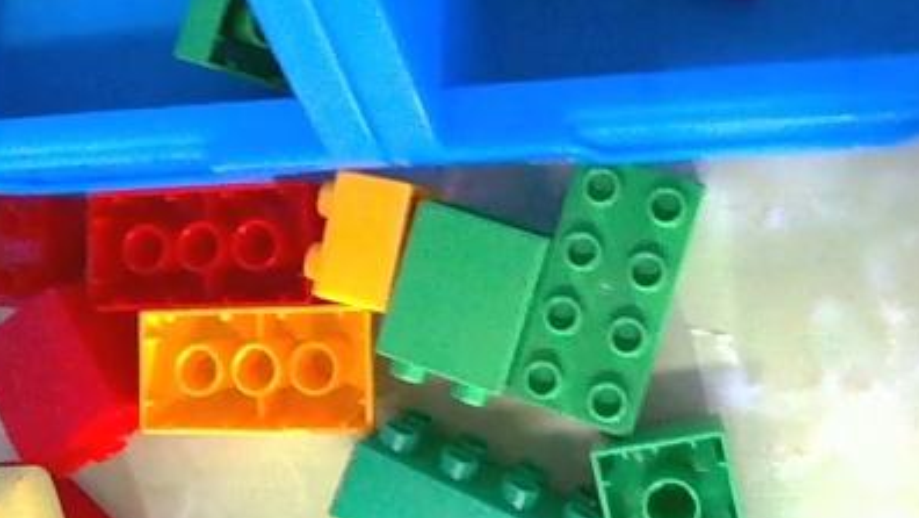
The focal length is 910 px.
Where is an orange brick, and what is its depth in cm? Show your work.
Location: (221, 368)
Edges: (255, 310), (257, 431)
Span in the image = √((257 - 255)² + (431 - 310)²) = 121 px
Real span ≈ 3.1 cm
Depth = focal length · real span / span in the image = 910 · 3.1 / 121 = 23.3 cm
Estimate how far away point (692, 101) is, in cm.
18.2
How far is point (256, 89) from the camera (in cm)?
25.9
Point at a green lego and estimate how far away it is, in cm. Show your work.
Location: (604, 296)
Edges: (568, 414), (643, 168)
Span in the image = √((643 - 568)² + (414 - 168)²) = 257 px
Real span ≈ 6.2 cm
Depth = focal length · real span / span in the image = 910 · 6.2 / 257 = 22.0 cm
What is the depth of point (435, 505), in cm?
20.9
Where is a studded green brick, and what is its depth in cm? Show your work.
Location: (469, 268)
Edges: (435, 372), (487, 218)
Span in the image = √((487 - 435)² + (372 - 218)²) = 163 px
Real span ≈ 3.8 cm
Depth = focal length · real span / span in the image = 910 · 3.8 / 163 = 21.2 cm
